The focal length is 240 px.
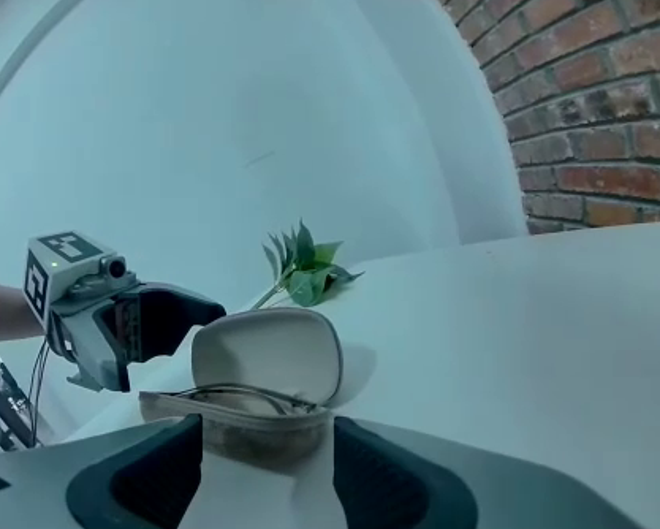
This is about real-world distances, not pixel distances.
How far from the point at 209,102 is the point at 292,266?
549mm

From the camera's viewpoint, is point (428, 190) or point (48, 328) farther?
point (428, 190)

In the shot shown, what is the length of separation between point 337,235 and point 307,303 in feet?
1.145

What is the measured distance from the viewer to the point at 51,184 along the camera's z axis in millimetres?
486

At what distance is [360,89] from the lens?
1.958ft

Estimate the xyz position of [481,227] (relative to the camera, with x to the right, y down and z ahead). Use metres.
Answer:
(0.370, -0.095, 0.571)

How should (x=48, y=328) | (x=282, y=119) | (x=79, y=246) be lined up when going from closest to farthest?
(x=48, y=328), (x=79, y=246), (x=282, y=119)

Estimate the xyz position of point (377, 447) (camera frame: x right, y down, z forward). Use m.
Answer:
(0.020, 0.061, 0.070)

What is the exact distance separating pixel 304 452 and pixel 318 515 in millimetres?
44

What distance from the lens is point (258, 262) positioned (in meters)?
0.656

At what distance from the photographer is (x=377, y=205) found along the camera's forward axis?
0.666 meters

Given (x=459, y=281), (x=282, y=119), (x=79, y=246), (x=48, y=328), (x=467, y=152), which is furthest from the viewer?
(x=282, y=119)

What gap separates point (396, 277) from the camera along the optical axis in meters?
0.352

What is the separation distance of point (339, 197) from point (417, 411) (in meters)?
0.577

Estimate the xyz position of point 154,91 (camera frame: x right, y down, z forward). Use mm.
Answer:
(-470, -541, 512)

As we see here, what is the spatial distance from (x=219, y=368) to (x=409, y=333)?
0.618 ft

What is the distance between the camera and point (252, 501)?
3.90 inches

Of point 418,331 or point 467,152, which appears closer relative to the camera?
point 418,331

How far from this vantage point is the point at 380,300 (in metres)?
0.306

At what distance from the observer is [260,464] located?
0.124m

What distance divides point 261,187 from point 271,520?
2.149ft

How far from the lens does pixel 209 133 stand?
56.9 cm

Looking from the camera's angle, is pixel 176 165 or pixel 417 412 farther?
pixel 176 165
